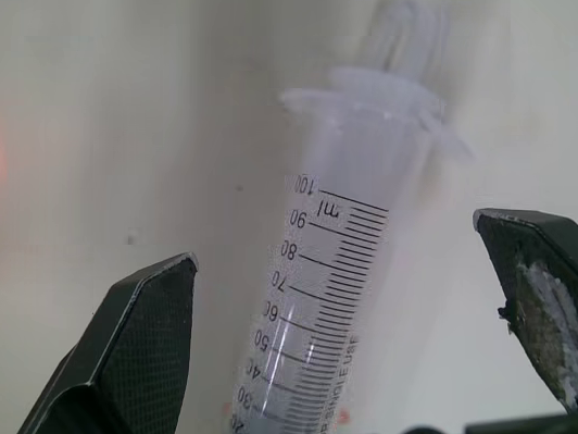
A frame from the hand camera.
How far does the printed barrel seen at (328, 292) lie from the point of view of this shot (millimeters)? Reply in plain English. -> The printed barrel seen at (328, 292) appears at a camera distance of 109 mm.
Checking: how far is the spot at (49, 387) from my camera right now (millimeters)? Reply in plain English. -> The z-distance from the camera to the spot at (49, 387) is 60 mm.
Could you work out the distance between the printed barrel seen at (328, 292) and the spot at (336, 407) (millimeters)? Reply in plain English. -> Measured point to point, the printed barrel seen at (328, 292) and the spot at (336, 407) are 31 mm apart.
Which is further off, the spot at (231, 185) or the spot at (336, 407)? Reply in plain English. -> In terms of distance to the camera, between the spot at (231, 185) and the spot at (336, 407) the larger belongs to the spot at (231, 185).
